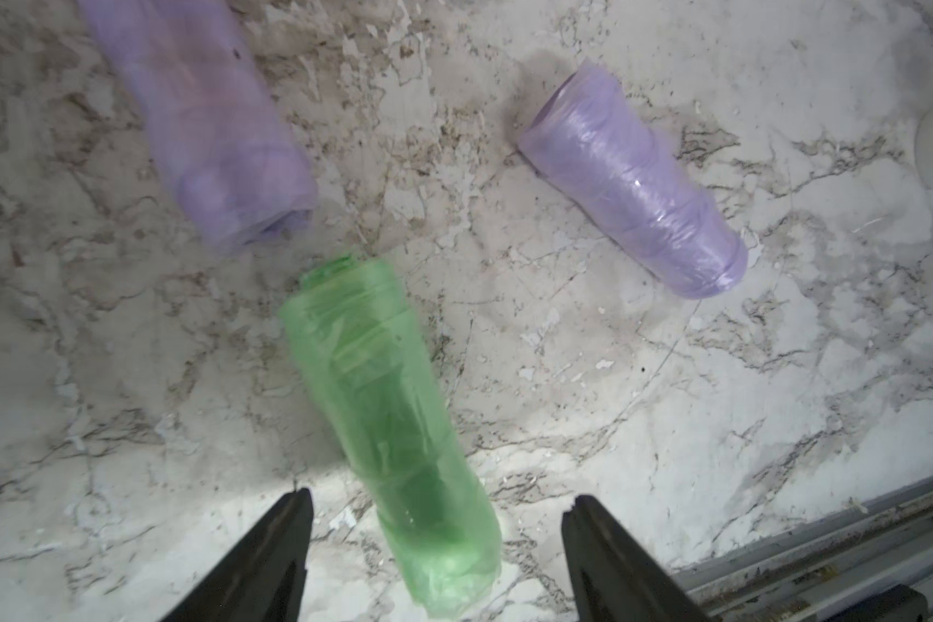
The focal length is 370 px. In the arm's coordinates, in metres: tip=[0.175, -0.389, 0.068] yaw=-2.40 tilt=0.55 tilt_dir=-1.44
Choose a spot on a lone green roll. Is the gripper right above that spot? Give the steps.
Lone green roll: pixel (382, 421)
Where the gripper would land: (412, 472)
Error right in the image ≈ -0.008 m
Error up in the image ≈ 0.016 m
Image right, in the arm's axes = (cos(yaw), sin(yaw)) = (cos(-2.40), sin(-2.40)) = (-0.737, -0.675)
Image up, in the arm's axes = (-sin(yaw), cos(yaw)) = (0.675, -0.737)
Move = error right * image right + error up * image up = -0.008 * (-0.737, -0.675) + 0.016 * (0.675, -0.737) = (0.017, -0.006) m
New position = tip + move = (0.175, -0.389) + (0.017, -0.006) = (0.192, -0.395) m
Distance to move = sqrt(0.017^2 + (-0.006)^2) = 0.018 m
Lined up (within 0.02 m)? 0.018 < 0.02, so yes
